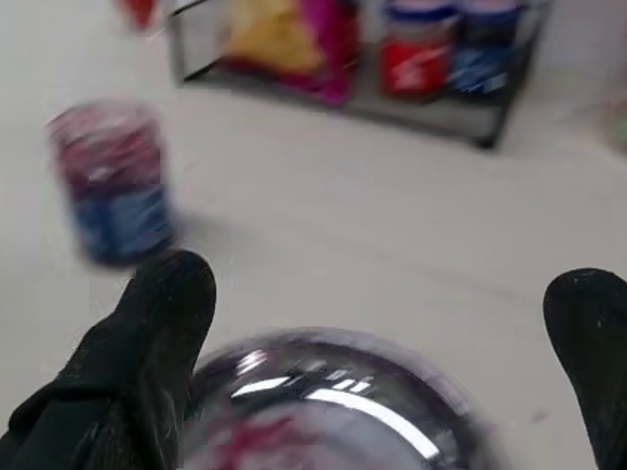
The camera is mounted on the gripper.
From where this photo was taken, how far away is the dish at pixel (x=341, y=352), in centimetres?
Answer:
25.4 cm
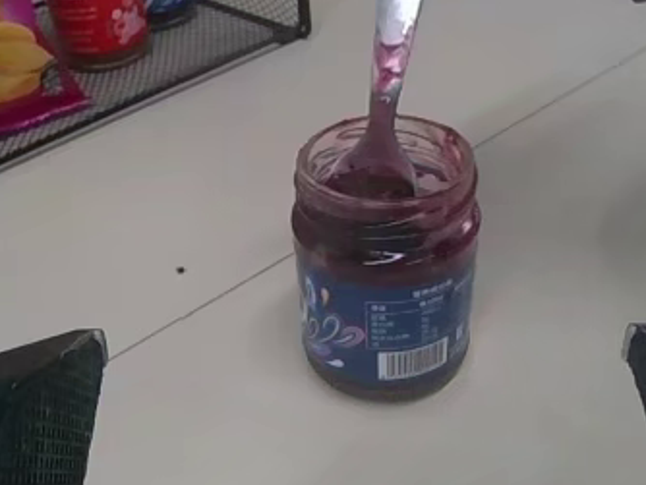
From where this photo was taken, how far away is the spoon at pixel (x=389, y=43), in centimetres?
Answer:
22.9 cm
